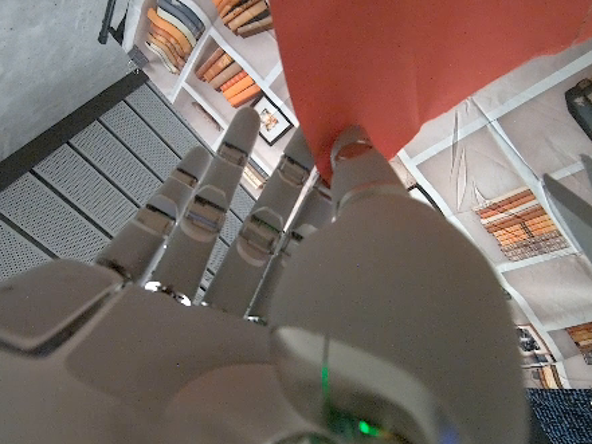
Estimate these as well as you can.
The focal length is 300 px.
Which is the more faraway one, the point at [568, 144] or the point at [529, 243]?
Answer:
Farther: the point at [529, 243]
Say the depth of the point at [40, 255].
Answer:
Looks like 1.014 m.
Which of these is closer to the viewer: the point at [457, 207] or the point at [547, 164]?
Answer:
The nearer one is the point at [547, 164].
